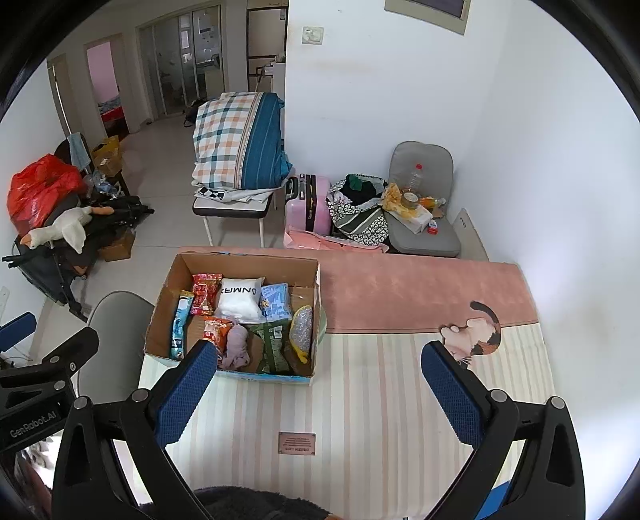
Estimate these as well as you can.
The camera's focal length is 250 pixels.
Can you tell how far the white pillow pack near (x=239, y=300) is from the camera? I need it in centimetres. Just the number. 48.9
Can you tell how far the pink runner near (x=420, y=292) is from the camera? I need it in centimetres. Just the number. 60.0
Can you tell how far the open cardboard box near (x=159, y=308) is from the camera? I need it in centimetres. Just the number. 42.1
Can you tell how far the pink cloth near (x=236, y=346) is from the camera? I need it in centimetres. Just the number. 44.8
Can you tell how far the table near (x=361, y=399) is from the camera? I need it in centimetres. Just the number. 44.3
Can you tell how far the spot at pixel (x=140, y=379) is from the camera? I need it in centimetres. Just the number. 40.8
